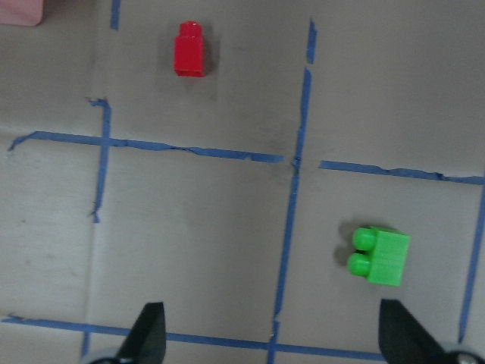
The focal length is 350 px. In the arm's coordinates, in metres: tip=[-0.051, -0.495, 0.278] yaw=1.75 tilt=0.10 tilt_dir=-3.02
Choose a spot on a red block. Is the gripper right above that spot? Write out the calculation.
Red block: at (189, 42)
Spot straight below the gripper: (253, 225)
Gap right in the picture ≈ -0.069 m
Gap up in the picture ≈ 0.213 m
Picture right, in the arm's axes = (cos(yaw), sin(yaw)) = (cos(1.75), sin(1.75)) = (-0.178, 0.984)
Picture up, in the arm's axes = (-sin(yaw), cos(yaw)) = (-0.984, -0.178)
Move = gap right × picture right + gap up × picture up = -0.069 × (-0.178, 0.984) + 0.213 × (-0.984, -0.178) = (-0.197, -0.106) m
Target = tip + move = (-0.051, -0.495) + (-0.197, -0.106) = (-0.248, -0.601) m
Length of the move = √((-0.197)² + (-0.106)²) = 0.224 m
Lined up (within 0.02 m)? 0.224 ≥ 0.02, so no
